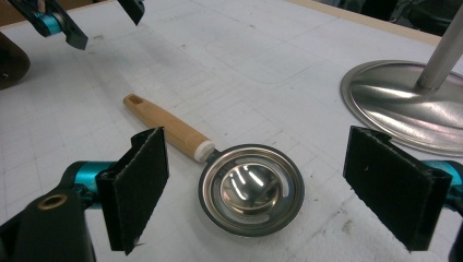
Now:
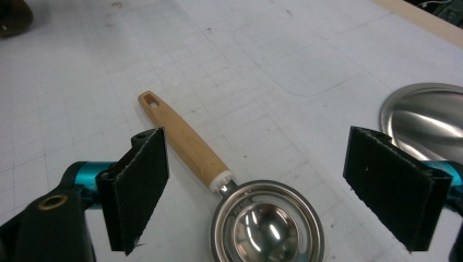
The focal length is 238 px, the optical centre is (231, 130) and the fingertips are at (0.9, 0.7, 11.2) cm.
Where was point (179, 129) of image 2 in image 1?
[163, 115]
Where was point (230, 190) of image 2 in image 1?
[214, 156]
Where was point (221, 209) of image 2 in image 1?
[206, 171]
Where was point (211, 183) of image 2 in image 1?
[196, 152]
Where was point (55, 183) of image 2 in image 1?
[51, 183]
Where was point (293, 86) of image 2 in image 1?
[262, 77]
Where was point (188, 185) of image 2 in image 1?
[175, 163]
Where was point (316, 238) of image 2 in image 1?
[296, 183]
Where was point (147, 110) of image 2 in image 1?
[132, 108]
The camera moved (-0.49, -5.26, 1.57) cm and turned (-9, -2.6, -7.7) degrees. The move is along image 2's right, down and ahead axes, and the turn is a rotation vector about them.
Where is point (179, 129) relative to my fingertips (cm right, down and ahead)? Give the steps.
In image 1: (163, 115)
Lens distortion: small
With the camera's turn undone = (163, 115) rotated by (9, 2.6, 7.7) degrees = (178, 69)
Disparity in y = 69 - 129 = -60 px
Pixels from centre = 69 - 130 = -61 px
Depth = (focal length · move down - pixels from centre · move ahead) / disparity = (238 · (-5.26) - (-61) · 1.57) / (-60) = (-1251.88 - (-95.77)) / (-60) = -1156.11 / (-60) = 19.3 cm
Right of the camera = (x - centre x) · depth / focal length = (179 - 231) · 19.3 / 238 = -4.2 cm
Down from the camera = (y - centre y) · depth / focal length = (129 - 130) · 19.3 / 238 = -0.1 cm
From the fingertips = (right, down, depth) - fingertips = (-4.2, -0.1, 19.3) - (0.9, 0.7, 11.2) = (-5.1, -0.8, 8.1) cm
Between the fingers? no
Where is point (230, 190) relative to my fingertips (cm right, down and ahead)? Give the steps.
In image 1: (214, 156)
Lens distortion: small
With the camera's turn undone = (214, 156) rotated by (9, 2.6, 7.7) degrees = (224, 117)
Disparity in y = 117 - 190 = -73 px
Pixels from centre = 117 - 130 = -13 px
Depth = (focal length · move down - pixels from centre · move ahead) / disparity = (238 · (-5.26) - (-13) · 1.57) / (-73) = (-1251.88 - (-20.41)) / (-73) = -1231.47 / (-73) = 16.9 cm
Right of the camera = (x - centre x) · depth / focal length = (230 - 231) · 16.9 / 238 = -0.1 cm
Down from the camera = (y - centre y) · depth / focal length = (190 - 130) · 16.9 / 238 = 4.3 cm
From the fingertips = (right, down, depth) - fingertips = (-0.1, 4.3, 16.9) - (0.9, 0.7, 11.2) = (-1.0, 3.6, 5.7) cm
Between the fingers? no
